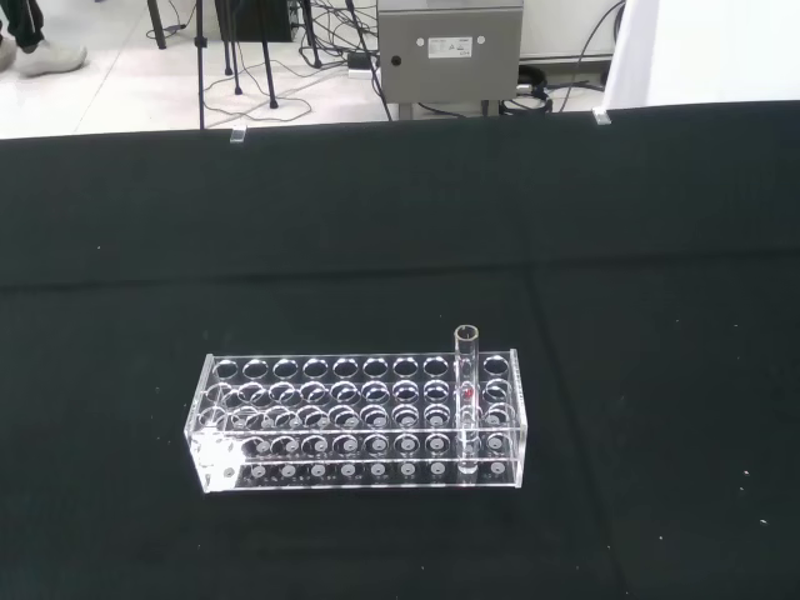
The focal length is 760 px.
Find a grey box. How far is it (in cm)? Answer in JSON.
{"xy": [449, 50], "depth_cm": 196.8}
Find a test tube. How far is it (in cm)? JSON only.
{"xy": [468, 398], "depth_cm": 54.9}
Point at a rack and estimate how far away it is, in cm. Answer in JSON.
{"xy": [355, 424], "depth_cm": 59.0}
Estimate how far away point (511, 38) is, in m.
1.967
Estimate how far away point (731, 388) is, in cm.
67.0
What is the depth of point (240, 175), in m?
0.959
